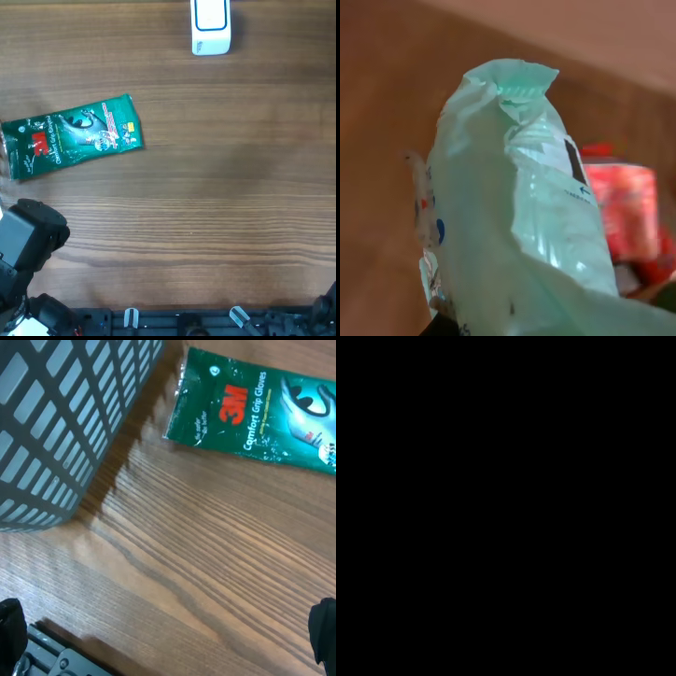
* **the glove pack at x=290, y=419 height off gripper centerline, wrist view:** up by 0.006 meters
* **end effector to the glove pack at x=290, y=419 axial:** 0.322 meters
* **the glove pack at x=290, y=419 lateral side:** right
